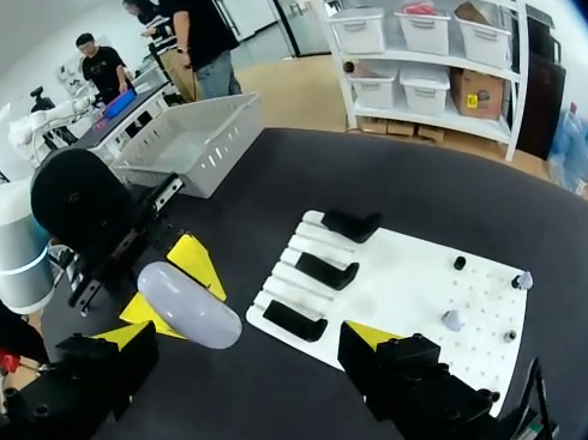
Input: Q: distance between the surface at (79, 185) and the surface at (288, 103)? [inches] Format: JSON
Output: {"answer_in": 91.5}
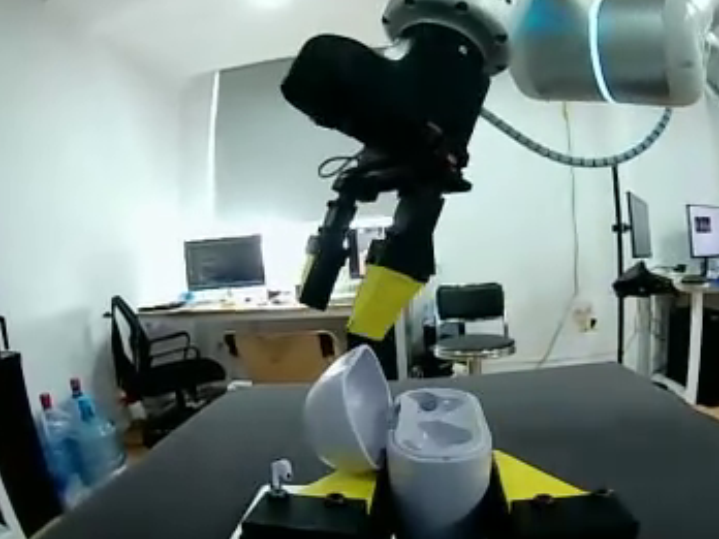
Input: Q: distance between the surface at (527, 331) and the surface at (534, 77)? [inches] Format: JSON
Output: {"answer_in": 105.4}
